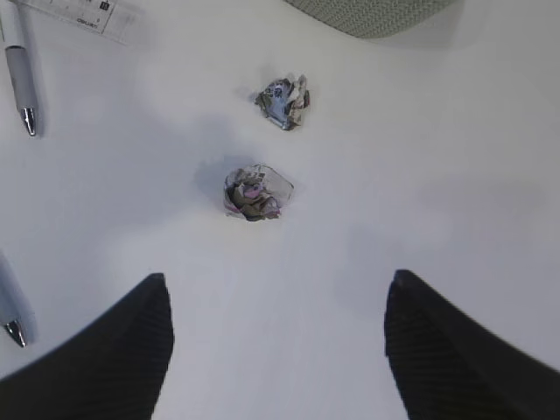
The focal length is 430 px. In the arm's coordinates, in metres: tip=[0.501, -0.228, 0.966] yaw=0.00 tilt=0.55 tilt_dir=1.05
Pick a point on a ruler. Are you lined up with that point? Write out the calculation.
Ruler: at (109, 17)
Spot straight below the gripper: (194, 241)
Offset right in the image ≈ -0.056 m
Offset up in the image ≈ 0.153 m
Image right, in the arm's axes = (cos(yaw), sin(yaw)) = (cos(0.00), sin(0.00)) = (1.000, 0.000)
Image up, in the arm's axes = (-sin(yaw), cos(yaw)) = (0.000, 1.000)
Move = offset right × image right + offset up × image up = -0.056 × (1.000, 0.000) + 0.153 × (0.000, 1.000) = (-0.056, 0.153) m
Target = tip + move = (0.501, -0.228) + (-0.056, 0.153) = (0.445, -0.075) m
Distance to move = √((-0.056)² + 0.153²) = 0.163 m
Lined up (within 0.02 m)? 0.163 ≥ 0.02, so no
